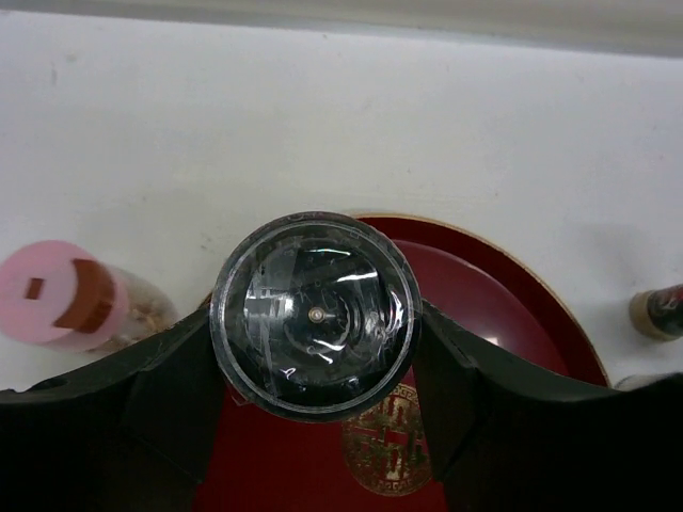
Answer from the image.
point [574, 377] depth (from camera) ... 0.298 m
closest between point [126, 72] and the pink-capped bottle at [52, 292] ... the pink-capped bottle at [52, 292]
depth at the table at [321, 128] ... 0.346 m
